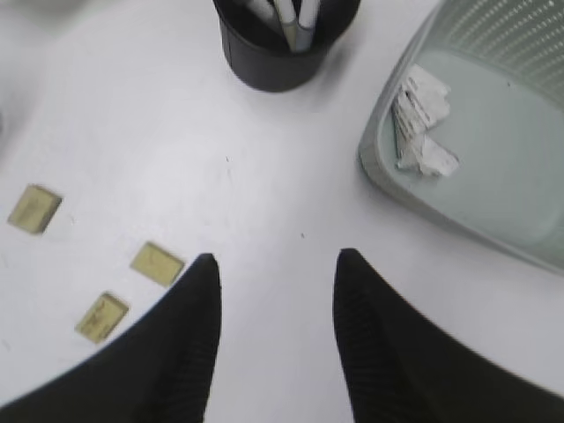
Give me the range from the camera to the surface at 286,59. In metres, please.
0.24 m
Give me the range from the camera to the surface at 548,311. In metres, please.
0.35 m
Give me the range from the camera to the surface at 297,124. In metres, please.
0.33 m
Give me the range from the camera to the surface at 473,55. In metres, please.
0.33 m
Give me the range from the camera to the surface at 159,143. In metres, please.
0.32 m
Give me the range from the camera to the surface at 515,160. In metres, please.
0.35 m
